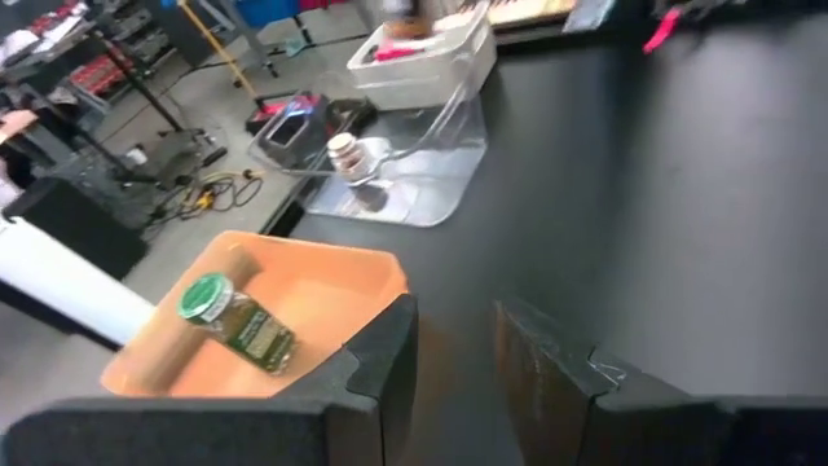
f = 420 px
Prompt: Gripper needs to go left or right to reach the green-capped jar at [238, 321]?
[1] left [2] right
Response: 1

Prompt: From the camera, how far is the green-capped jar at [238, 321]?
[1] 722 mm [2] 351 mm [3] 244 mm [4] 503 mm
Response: 2

